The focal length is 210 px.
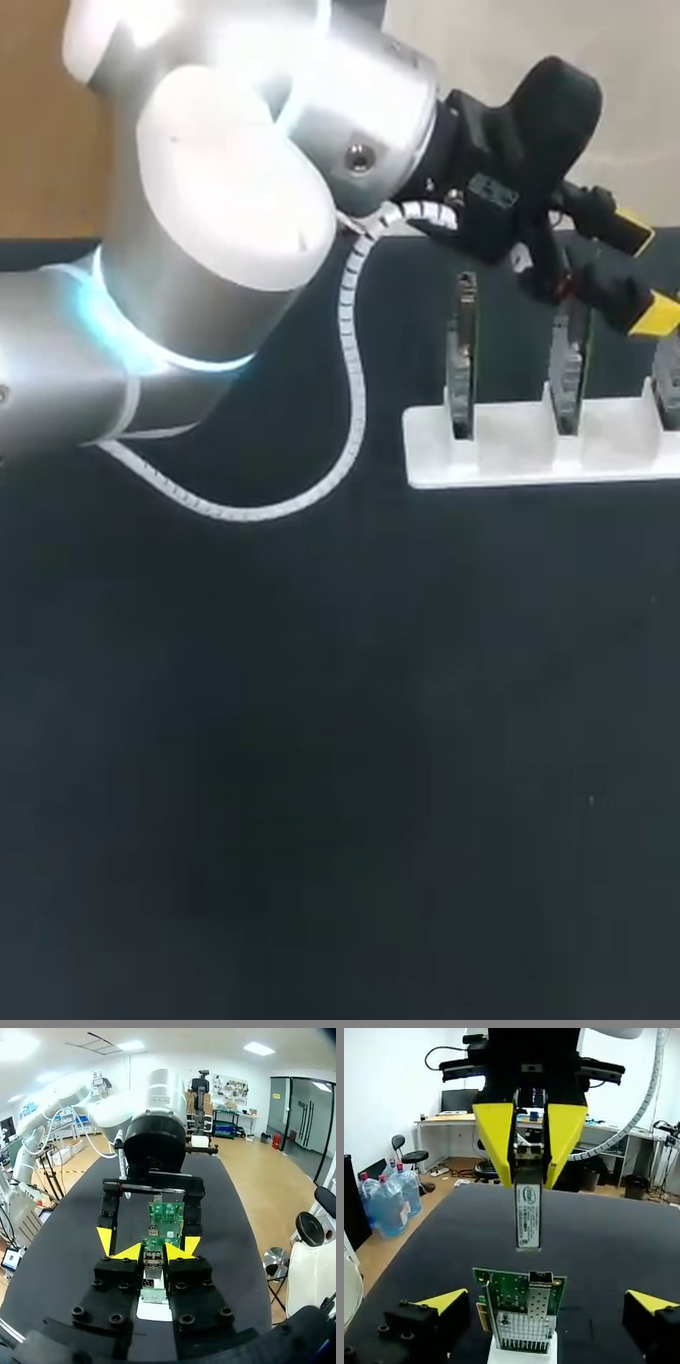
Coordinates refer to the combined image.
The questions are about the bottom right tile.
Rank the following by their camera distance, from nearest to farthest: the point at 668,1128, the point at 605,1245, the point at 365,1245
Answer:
the point at 605,1245 < the point at 365,1245 < the point at 668,1128

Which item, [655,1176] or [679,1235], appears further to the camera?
[655,1176]

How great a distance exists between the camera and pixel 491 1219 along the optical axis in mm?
463

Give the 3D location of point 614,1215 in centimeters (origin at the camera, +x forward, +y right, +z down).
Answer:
(47.7, 24.9, 4.5)

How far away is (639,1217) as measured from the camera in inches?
18.51

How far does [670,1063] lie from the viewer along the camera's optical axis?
1881 mm

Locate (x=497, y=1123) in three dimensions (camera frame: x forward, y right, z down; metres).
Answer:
(0.099, -0.008, -0.035)

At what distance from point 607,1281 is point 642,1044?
10.358 ft

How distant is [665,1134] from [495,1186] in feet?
7.811

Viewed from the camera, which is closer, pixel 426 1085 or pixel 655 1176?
pixel 655 1176

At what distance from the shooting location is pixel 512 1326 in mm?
164

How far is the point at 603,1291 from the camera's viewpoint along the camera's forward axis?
28.1 centimetres

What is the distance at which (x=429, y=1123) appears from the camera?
2388 millimetres

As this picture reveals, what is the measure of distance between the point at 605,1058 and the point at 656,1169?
160.7 cm

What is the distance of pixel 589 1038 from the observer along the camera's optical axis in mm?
2120

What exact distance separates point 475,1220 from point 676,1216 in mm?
545

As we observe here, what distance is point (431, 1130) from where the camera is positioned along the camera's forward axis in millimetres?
2821
